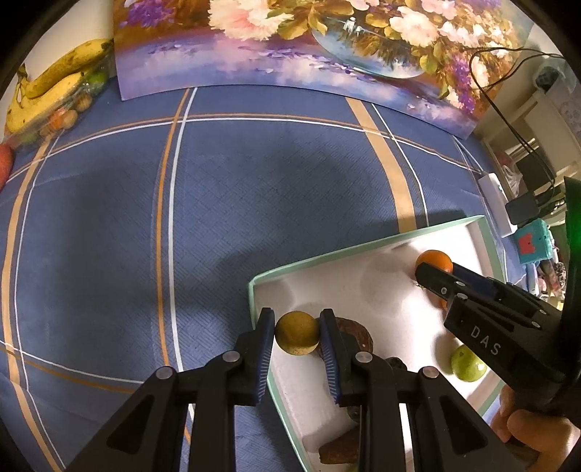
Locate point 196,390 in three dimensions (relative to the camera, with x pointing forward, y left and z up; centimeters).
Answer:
(6.3, 3.4, -4.8)

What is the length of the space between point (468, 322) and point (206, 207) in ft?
0.593

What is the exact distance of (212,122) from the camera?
0.572ft

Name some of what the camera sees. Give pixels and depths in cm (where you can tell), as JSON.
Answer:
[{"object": "dark brown fruit", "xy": [358, 332]}, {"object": "small yellow-brown ball fruit", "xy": [297, 332], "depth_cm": 11.2}, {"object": "blue plaid cloth", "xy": [109, 225], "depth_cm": 12.9}, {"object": "green fruit", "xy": [467, 365], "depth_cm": 14.0}]

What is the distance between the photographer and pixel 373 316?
6.38 inches

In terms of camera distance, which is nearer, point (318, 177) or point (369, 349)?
point (369, 349)

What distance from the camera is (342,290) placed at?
0.161 m

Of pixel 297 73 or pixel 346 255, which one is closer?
pixel 346 255

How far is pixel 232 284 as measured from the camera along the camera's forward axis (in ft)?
0.476

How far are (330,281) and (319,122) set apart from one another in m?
0.165

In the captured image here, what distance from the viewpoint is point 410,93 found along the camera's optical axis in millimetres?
231

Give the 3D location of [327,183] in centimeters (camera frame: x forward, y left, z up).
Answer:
(18.1, -2.9, 6.0)

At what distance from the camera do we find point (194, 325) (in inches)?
5.20

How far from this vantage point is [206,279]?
5.56 inches

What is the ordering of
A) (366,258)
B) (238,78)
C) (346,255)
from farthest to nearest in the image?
(238,78)
(366,258)
(346,255)

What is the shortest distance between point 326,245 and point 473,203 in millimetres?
275

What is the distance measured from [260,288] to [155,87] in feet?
0.854

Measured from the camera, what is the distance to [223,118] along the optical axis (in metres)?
0.179
